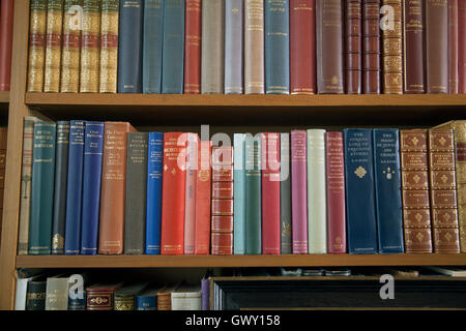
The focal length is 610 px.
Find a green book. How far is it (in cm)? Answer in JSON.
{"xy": [42, 188], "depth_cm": 93.4}
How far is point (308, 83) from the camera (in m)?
0.96
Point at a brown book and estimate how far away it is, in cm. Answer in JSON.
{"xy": [113, 187], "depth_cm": 94.2}
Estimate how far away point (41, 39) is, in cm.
95.9
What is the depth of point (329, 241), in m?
0.94
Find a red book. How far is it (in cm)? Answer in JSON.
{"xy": [173, 193], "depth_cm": 94.5}
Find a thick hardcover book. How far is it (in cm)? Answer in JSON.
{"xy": [60, 187], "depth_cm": 93.6}
